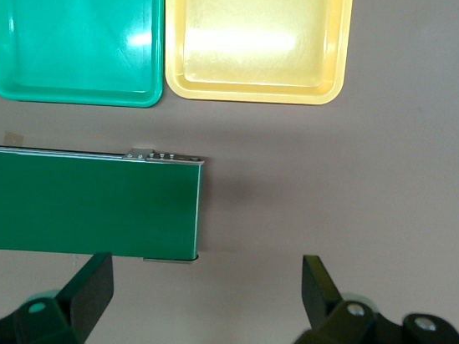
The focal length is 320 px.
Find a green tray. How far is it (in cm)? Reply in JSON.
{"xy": [73, 9], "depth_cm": 47.8}
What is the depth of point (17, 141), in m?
0.516
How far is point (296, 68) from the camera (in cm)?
50.3
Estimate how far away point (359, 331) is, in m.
0.094
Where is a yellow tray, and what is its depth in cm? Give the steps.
Position in the image: (258, 16)
Endpoints: (166, 23), (349, 23)
Span in pixels = 349 - 166 = 183 px
True span ~ 26.3 cm
Distance from the camera = focal length * true span / span in pixels = 320 * 26.3 / 183 = 46.0 cm
